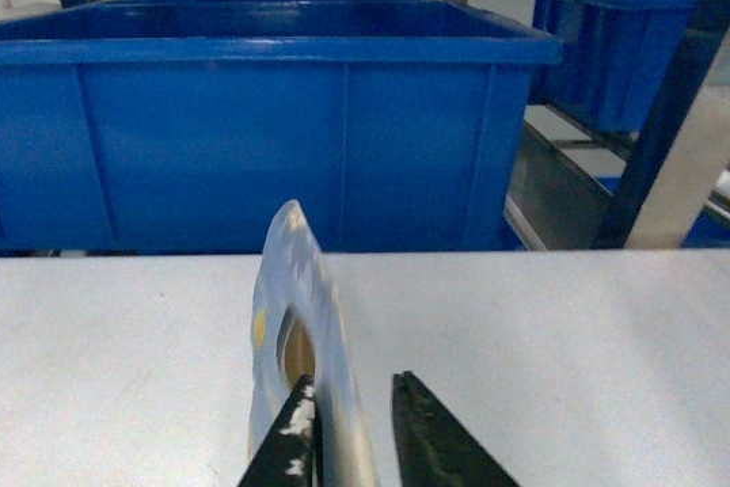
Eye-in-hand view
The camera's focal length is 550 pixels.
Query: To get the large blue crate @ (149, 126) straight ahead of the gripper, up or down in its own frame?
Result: down
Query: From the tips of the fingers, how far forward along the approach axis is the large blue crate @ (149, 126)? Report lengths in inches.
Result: 12.7
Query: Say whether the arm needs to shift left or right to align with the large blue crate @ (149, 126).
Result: left
